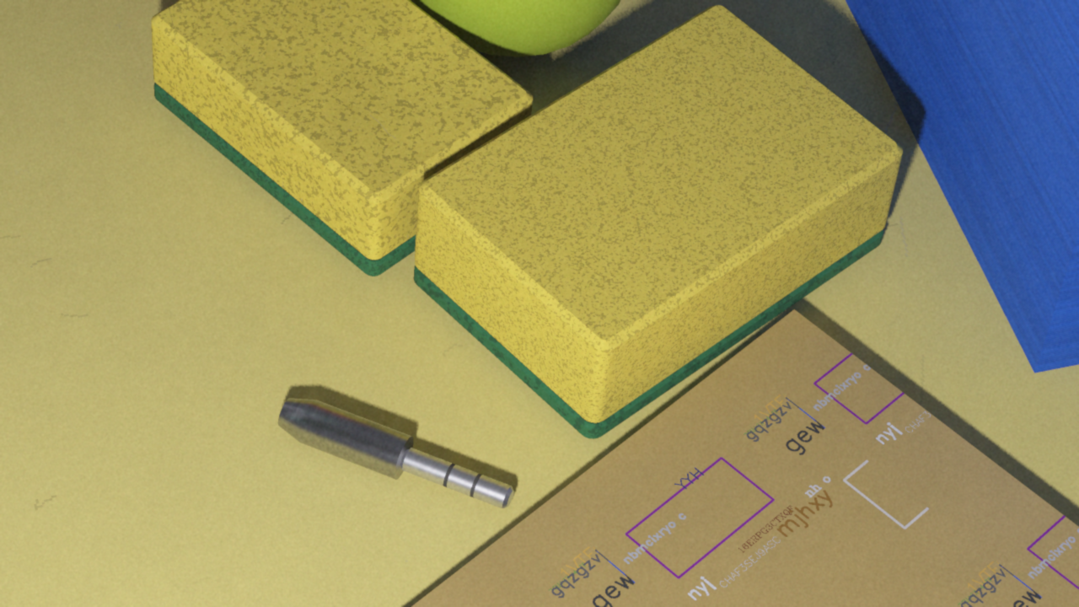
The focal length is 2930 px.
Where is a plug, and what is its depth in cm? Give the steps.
Pixel: (382, 449)
Edges: (280, 410), (511, 499)
Span in pixels = √((511 − 280)² + (499 − 410)²) = 248 px
Real span ≈ 6.5 cm
Depth = focal length × real span / span in pixels = 2930 × 6.5 / 248 = 76.8 cm
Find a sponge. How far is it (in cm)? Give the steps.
Pixel: (653, 217)
Edges: (472, 335), (830, 90)
Span in pixels = √((830 − 472)² + (335 − 90)²) = 434 px
Real span ≈ 12.0 cm
Depth = focal length × real span / span in pixels = 2930 × 12.0 / 434 = 81.0 cm
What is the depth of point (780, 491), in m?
0.76
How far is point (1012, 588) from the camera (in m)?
0.74
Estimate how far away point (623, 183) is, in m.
0.78
